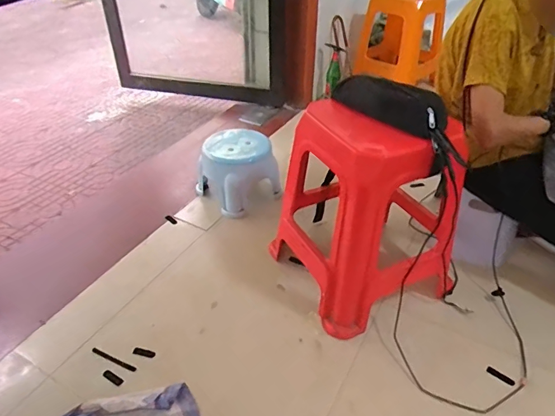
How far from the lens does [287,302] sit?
1135 millimetres

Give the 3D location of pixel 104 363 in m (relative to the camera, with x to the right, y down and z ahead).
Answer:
(-0.393, 0.353, 0.986)

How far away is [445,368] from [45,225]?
1205mm

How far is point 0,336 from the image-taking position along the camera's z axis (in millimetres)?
1033

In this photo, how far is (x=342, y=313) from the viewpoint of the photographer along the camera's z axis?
1.04 metres

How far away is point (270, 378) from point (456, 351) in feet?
1.45

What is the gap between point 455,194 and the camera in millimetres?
950

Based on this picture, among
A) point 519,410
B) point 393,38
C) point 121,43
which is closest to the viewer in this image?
point 519,410

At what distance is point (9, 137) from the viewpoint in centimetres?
166.5

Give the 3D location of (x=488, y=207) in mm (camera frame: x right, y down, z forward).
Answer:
(581, -2, 1193)

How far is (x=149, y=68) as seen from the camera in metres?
2.49

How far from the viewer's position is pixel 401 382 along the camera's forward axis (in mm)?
961

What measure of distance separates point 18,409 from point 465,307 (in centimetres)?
106.1

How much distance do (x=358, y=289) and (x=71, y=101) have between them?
155.3 centimetres

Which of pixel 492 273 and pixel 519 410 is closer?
pixel 519 410

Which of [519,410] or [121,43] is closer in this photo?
[519,410]

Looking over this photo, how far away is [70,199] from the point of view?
56.36 inches

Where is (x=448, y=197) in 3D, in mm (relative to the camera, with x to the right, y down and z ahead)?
(370, -24, 937)

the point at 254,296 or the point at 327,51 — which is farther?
the point at 327,51

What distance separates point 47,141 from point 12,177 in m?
0.20

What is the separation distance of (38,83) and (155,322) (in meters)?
1.35

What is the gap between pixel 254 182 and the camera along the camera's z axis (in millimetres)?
1426

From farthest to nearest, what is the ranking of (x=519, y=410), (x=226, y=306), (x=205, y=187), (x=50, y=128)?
(x=50, y=128) → (x=205, y=187) → (x=226, y=306) → (x=519, y=410)
